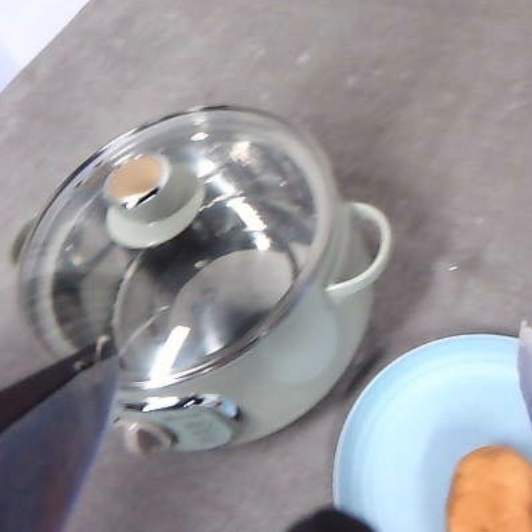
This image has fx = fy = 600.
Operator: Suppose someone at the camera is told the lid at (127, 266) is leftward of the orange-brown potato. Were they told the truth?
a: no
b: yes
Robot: b
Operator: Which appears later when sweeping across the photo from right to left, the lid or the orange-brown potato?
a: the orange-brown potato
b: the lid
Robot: b
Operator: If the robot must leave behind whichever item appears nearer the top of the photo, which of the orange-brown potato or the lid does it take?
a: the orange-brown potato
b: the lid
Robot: a
